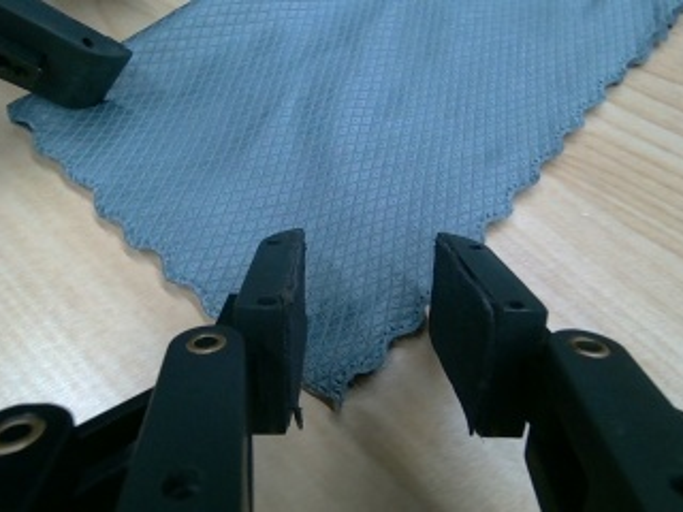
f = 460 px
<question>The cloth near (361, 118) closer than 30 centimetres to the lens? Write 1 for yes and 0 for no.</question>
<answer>1</answer>
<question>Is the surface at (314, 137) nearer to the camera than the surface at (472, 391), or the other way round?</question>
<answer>the surface at (472, 391)</answer>
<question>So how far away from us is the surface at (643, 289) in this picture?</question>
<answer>approx. 12.1 centimetres</answer>
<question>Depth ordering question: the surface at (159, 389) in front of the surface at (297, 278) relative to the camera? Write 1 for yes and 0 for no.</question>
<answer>1</answer>
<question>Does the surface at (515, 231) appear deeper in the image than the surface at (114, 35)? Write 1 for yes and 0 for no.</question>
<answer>0</answer>
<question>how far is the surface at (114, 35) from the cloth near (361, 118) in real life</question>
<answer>approx. 8.9 centimetres</answer>
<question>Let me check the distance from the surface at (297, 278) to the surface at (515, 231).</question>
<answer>approx. 7.2 centimetres</answer>
